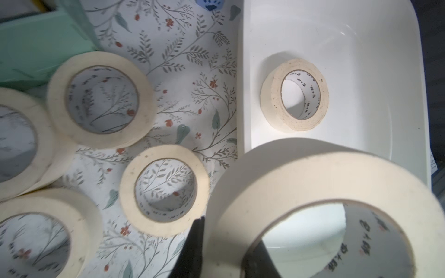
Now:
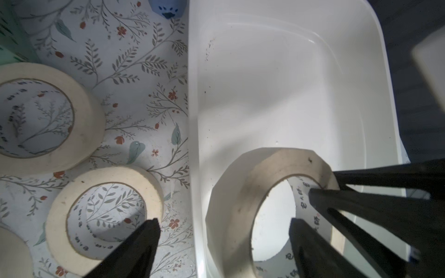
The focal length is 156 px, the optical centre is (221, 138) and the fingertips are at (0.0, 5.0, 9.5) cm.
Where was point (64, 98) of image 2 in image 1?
[124, 84]
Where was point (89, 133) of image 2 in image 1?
[150, 114]
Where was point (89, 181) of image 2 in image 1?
[151, 156]
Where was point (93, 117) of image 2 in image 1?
[152, 101]
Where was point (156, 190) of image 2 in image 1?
[203, 167]
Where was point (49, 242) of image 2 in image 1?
[123, 204]
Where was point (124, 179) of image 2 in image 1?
[179, 155]
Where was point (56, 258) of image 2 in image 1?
[128, 218]
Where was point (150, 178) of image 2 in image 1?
[197, 156]
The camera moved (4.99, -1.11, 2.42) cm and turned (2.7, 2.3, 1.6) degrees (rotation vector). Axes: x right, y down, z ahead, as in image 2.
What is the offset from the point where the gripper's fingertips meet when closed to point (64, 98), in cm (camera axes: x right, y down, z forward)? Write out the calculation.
In image 1: (124, 84)
Lens distortion: small
Without the rotation = (124, 84) rotated by (-2.7, -2.3, -1.6) degrees = (115, 94)
Parallax in x = 115 − 64 = 51 px
Pixels from centre = 115 − 221 = -106 px
Depth = (focal length × move right − pixels from centre × move ahead) ÷ parallax = (156 × 4.99 − (-106) × 2.42) ÷ 51 = (778.44 − (-256.52)) ÷ 51 = 1034.96 ÷ 51 = 20.3 cm
Right of the camera ≈ -20.6 cm
Down from the camera ≈ -4.9 cm
From the fingertips = (right, down, depth) − fingertips = (-20.6, -4.9, 20.3) − (0.0, 5.0, 9.5) = (-20.6, -9.9, 10.8) cm
Between the fingers? no
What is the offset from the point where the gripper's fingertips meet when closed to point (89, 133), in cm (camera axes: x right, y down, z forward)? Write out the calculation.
In image 1: (150, 114)
Lens distortion: small
Without the rotation = (150, 114) rotated by (-2.7, -2.3, -1.6) degrees = (142, 123)
Parallax in x = 142 − 89 = 53 px
Pixels from centre = 142 − 221 = -79 px
Depth = (focal length × move right − pixels from centre × move ahead) ÷ parallax = (156 × 4.99 − (-79) × 2.42) ÷ 53 = (778.44 − (-191.18)) ÷ 53 = 969.62 ÷ 53 = 18.3 cm
Right of the camera = (x − centre x) × depth ÷ focal length = (89 − 221) × 18.3 ÷ 156 = -15.5 cm
Down from the camera = (y − centre y) × depth ÷ focal length = (133 − 138) × 18.3 ÷ 156 = -0.6 cm
From the fingertips = (right, down, depth) − fingertips = (-15.5, -0.6, 18.3) − (0.0, 5.0, 9.5) = (-15.5, -5.6, 8.8) cm
Between the fingers? no
